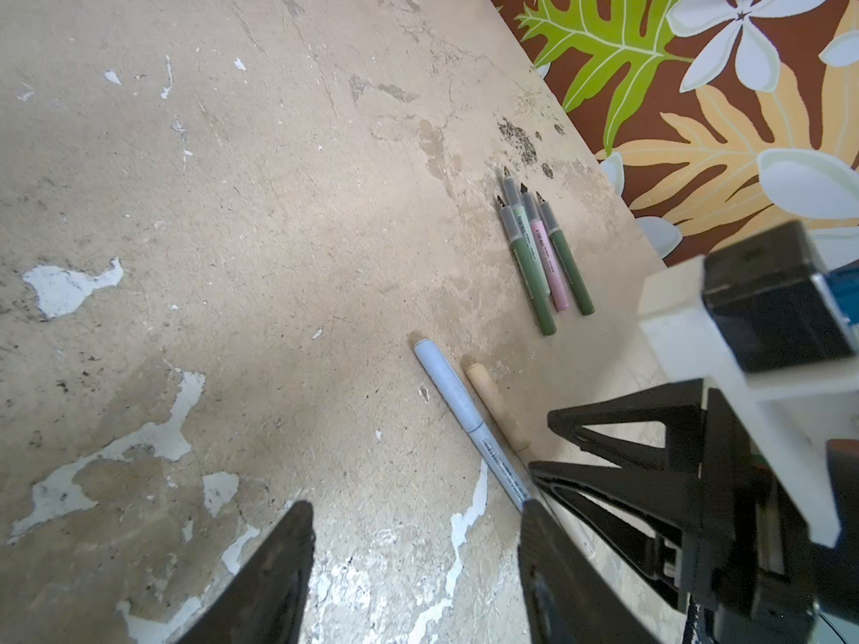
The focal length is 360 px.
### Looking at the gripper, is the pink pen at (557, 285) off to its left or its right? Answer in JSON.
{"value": "right"}

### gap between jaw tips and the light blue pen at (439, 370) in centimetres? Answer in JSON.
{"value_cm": 12.3}

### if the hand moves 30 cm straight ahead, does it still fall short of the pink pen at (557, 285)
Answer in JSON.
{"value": false}

